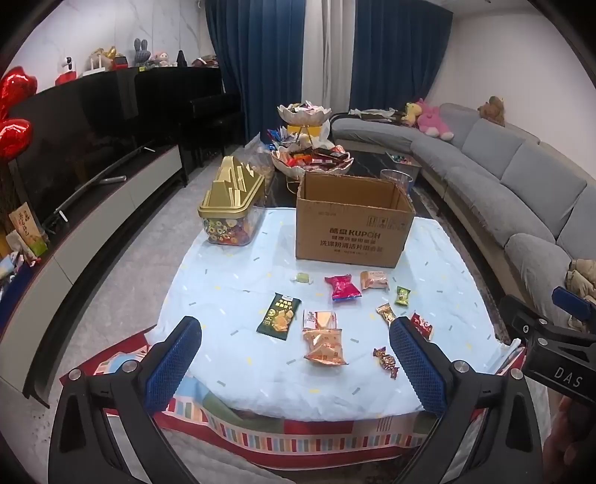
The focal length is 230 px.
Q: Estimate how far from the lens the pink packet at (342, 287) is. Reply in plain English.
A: Somewhere near 16.5 in.
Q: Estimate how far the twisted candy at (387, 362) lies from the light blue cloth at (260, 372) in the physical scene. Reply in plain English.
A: About 8.0 in, straight-line.
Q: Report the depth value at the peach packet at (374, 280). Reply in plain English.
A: It's roughly 17.2 in from the lens.
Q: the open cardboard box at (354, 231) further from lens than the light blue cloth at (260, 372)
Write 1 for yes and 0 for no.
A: 1
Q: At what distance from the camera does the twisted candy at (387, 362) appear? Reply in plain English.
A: Its depth is about 12.5 in.
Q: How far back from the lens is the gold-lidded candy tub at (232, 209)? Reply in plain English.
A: Estimated at 19.2 in.
